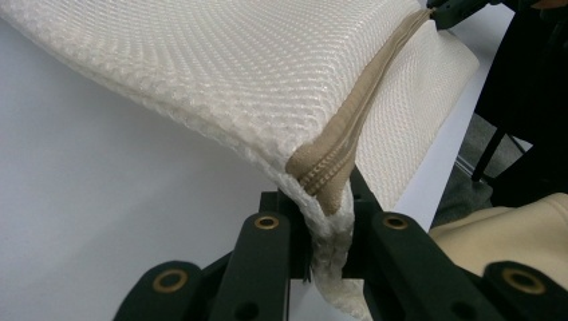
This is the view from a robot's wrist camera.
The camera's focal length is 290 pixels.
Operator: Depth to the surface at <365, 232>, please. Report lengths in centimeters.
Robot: Looks like 7.6 cm.
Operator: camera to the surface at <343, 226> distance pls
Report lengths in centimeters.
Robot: The depth is 7.6 cm.
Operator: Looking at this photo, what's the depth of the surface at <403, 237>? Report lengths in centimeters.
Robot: I'd say 6.4 cm.
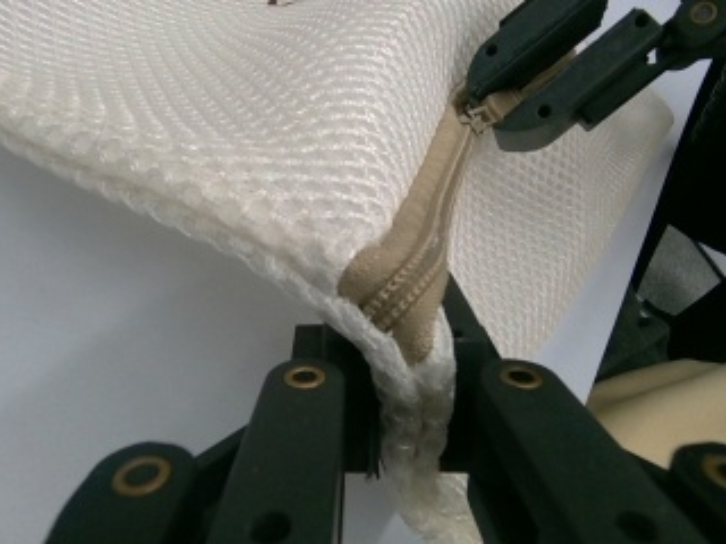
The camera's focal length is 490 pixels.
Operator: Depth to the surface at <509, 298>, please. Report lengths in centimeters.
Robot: Looks like 16.0 cm.
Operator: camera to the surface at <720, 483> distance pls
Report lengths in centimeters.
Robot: The depth is 5.3 cm.
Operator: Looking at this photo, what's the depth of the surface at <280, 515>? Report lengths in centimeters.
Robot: I'd say 4.6 cm.
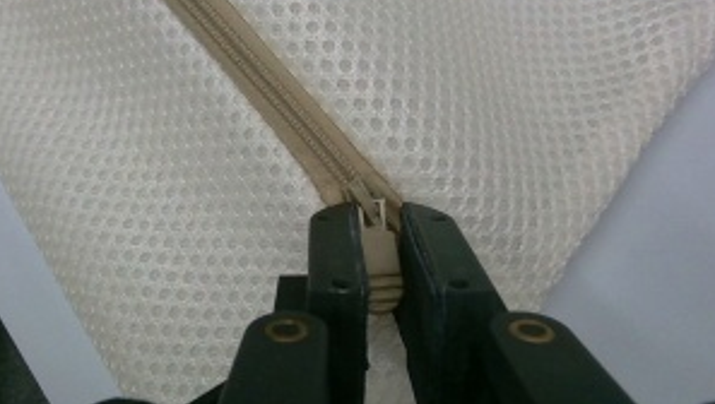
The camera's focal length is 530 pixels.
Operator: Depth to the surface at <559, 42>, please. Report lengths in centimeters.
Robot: Looks like 14.2 cm.
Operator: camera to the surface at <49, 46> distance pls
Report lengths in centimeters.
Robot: The depth is 14.3 cm.
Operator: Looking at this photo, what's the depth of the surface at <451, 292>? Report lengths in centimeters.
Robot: I'd say 7.3 cm.
